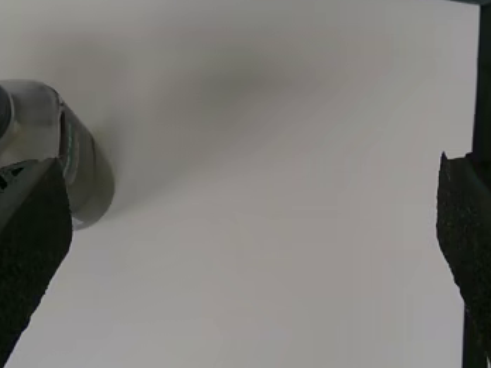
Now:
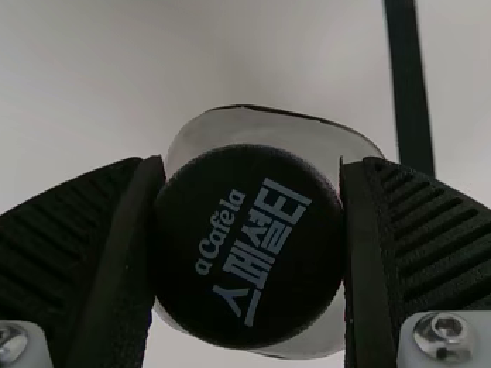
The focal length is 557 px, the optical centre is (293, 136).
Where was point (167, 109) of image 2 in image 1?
[313, 93]
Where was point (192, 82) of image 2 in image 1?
[335, 79]
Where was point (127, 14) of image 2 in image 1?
[297, 25]
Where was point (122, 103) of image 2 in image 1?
[282, 82]
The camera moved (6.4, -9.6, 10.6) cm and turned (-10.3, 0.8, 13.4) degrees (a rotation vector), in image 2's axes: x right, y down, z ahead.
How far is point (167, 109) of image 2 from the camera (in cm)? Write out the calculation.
Match in image 1: (313, 93)
Lens distortion: small
With the camera's turn undone = (313, 93) rotated by (10.3, -0.8, -13.4) degrees = (283, -12)
Parallax in y = -12 - 109 = -121 px
Pixels from centre = -12 - 136 = -148 px
Depth = (focal length × move down - pixels from centre × move ahead) / parallax = (557 × (-9.6) - (-148) × 10.6) / (-121) = (-5347.2 - (-1568.8)) / (-121) = -3778.4 / (-121) = 31.2 cm
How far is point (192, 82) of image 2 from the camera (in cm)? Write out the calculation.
Match in image 1: (335, 79)
Lens distortion: small
With the camera's turn undone = (335, 79) rotated by (10.3, -0.8, -13.4) degrees = (302, -32)
Parallax in y = -32 - 82 = -114 px
Pixels from centre = -32 - 136 = -168 px
Depth = (focal length × move down - pixels from centre × move ahead) / parallax = (557 × (-9.6) - (-168) × 10.6) / (-114) = (-5347.2 - (-1780.8)) / (-114) = -3566.4 / (-114) = 31.3 cm
